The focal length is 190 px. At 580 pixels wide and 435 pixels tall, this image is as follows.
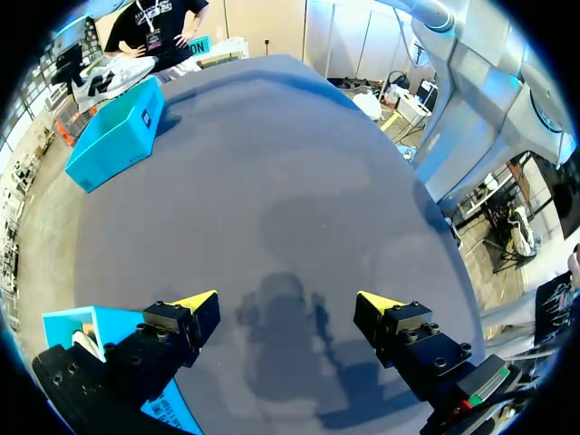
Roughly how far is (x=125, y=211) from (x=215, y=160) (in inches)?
10.20

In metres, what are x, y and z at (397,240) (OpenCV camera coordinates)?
(0.206, 0.035, 0.320)

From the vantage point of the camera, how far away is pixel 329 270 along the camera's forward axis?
0.30m

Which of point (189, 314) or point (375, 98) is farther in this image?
point (375, 98)

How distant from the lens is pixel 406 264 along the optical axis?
30.0 centimetres

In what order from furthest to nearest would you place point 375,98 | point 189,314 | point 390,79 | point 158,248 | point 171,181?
point 390,79 → point 375,98 → point 171,181 → point 158,248 → point 189,314

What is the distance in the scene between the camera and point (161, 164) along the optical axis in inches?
15.51

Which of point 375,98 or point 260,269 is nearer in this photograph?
point 260,269

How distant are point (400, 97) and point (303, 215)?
2410 mm

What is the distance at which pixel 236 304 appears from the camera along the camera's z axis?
10.70 inches

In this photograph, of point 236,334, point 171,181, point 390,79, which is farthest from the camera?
point 390,79

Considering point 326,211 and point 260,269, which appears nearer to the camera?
point 260,269

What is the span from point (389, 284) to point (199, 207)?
1.227 feet

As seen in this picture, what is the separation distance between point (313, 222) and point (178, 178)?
1.013 ft

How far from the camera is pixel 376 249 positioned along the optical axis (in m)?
0.31

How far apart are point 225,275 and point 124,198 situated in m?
0.35

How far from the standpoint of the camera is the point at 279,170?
1.249ft

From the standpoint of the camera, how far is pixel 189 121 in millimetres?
466

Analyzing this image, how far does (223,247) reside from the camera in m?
0.31

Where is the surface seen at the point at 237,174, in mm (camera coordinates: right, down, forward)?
(-104, -97, 375)

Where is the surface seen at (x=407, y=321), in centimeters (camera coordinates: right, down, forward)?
(5.1, 4.3, 6.3)

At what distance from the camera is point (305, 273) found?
0.29 metres

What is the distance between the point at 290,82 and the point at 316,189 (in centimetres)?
50.5
